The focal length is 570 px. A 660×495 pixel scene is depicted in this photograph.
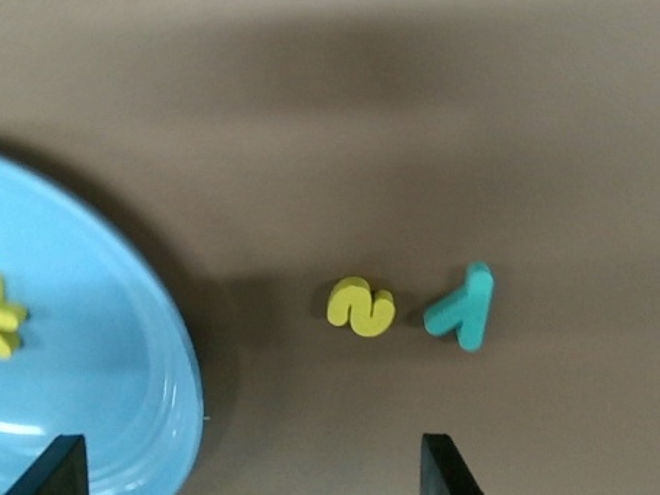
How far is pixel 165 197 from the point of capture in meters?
0.207

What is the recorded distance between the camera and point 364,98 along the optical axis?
0.191 meters

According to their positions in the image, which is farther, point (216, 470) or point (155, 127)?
point (216, 470)

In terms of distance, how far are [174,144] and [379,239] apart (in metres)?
0.083

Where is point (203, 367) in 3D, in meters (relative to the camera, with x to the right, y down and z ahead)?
(-0.054, 0.051, 0.240)

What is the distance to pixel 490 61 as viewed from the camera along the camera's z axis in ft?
0.611

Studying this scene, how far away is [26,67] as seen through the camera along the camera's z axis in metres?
0.187

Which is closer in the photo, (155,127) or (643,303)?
(155,127)

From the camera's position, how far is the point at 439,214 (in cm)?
20.9

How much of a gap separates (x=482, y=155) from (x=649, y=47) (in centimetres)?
6.0

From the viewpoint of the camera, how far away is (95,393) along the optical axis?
238 mm

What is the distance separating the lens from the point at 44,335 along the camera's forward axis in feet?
0.744

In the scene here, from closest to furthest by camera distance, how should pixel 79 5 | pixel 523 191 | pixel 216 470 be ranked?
pixel 79 5, pixel 523 191, pixel 216 470

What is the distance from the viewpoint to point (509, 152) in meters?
0.199

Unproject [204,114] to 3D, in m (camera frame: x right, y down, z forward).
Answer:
(-0.044, -0.047, 0.194)

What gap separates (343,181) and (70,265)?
109 mm

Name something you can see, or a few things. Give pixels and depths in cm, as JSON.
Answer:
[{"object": "blue plate", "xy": [114, 316], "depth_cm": 22.0}]

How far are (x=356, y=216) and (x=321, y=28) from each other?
2.63 inches
